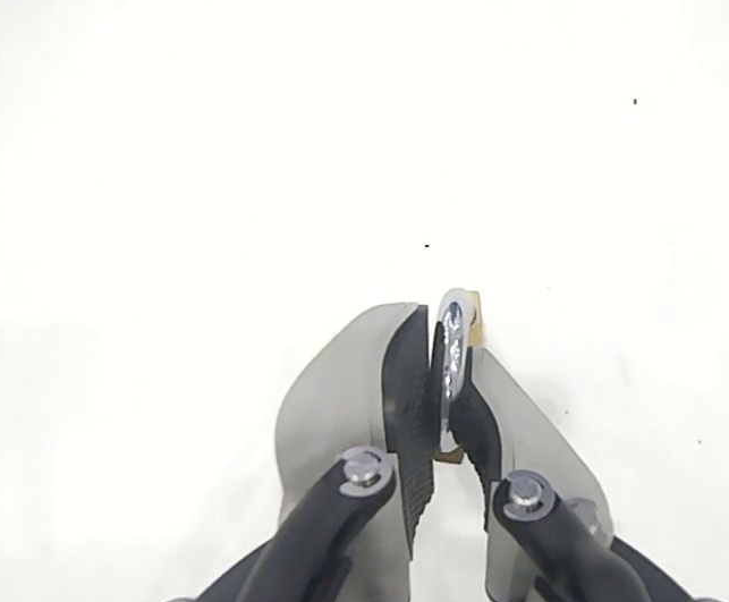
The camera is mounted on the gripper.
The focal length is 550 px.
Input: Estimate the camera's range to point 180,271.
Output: 18.9 cm.
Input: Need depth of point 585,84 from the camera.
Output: 17.6 cm.
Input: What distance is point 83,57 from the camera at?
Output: 21.0 cm.
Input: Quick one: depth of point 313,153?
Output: 18.9 cm.
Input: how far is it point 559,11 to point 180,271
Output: 15.3 cm.
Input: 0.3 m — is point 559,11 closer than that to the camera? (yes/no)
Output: Yes.
